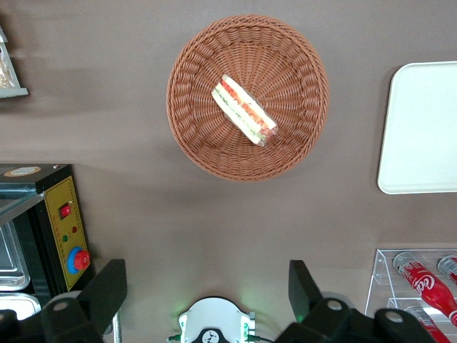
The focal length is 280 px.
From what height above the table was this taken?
About 56.8 centimeters.
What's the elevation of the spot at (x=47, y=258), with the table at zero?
About 12.9 centimeters.
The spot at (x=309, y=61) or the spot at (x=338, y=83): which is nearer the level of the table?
The spot at (x=338, y=83).
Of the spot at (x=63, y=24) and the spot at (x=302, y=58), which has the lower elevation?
The spot at (x=63, y=24).
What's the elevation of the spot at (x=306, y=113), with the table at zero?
About 2.6 centimeters.
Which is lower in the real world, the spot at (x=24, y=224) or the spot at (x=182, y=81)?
The spot at (x=182, y=81).
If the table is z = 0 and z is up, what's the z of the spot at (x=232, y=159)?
About 2.2 centimeters.
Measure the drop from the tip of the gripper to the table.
About 43.2 centimeters.
